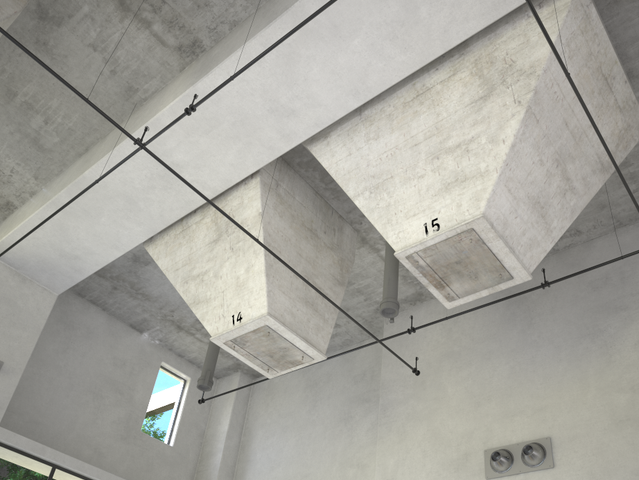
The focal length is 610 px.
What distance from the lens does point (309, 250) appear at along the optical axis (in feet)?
29.8

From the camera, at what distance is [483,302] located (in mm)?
10644

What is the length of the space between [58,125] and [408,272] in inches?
243

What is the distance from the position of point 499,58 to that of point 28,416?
9729mm

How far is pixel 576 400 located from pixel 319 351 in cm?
373

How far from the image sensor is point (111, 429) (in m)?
12.0

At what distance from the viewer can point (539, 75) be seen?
21.2ft

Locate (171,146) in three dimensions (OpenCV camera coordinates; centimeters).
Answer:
(-201, -126, 857)

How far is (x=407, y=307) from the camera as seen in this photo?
38.8 ft

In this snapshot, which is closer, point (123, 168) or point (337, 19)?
point (337, 19)

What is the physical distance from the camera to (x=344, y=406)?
11977 millimetres

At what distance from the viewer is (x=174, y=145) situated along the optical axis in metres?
8.56

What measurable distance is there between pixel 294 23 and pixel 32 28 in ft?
12.1

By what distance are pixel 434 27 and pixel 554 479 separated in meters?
5.93

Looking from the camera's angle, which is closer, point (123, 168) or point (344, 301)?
point (123, 168)

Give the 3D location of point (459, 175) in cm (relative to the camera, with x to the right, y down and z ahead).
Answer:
(151, -68, 669)

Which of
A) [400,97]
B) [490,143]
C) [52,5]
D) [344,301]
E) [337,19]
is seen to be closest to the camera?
[490,143]

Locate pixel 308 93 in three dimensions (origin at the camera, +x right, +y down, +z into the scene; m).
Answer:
(-0.13, -1.76, 7.73)

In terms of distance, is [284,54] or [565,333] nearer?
[284,54]

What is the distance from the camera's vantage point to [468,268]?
6.87m

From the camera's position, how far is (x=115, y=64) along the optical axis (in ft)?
28.4

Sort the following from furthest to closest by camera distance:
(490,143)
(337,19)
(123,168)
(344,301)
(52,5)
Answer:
(344,301) → (123,168) → (52,5) → (337,19) → (490,143)

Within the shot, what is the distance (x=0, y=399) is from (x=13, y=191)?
3.50m
